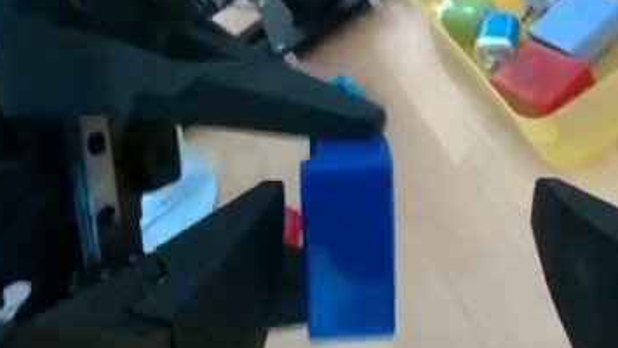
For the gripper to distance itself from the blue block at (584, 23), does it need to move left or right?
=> left
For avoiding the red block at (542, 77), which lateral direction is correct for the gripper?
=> left
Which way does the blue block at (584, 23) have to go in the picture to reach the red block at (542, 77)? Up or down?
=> down
